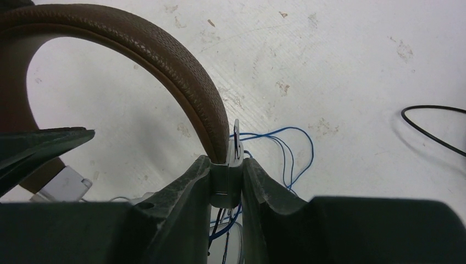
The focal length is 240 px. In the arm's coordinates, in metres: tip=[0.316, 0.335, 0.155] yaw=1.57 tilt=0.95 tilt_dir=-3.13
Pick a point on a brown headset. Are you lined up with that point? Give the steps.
Brown headset: pixel (33, 24)
Spot straight below the gripper: (226, 160)
Gap right in the image ~ -0.078 m
Gap up in the image ~ 0.058 m
Image right, in the arm's axes = (cos(yaw), sin(yaw)) = (cos(1.57), sin(1.57)) = (0.001, 1.000)
Image up, in the arm's axes = (-sin(yaw), cos(yaw)) = (-1.000, 0.001)
Move = gap right * image right + gap up * image up = -0.078 * (0.001, 1.000) + 0.058 * (-1.000, 0.001) = (-0.058, -0.078) m
Target = tip + move = (0.316, 0.335) + (-0.058, -0.078) = (0.258, 0.257) m
Distance to move = sqrt((-0.058)**2 + (-0.078)**2) = 0.097 m
Lined up (within 0.02 m)? 0.097 >= 0.02, so no
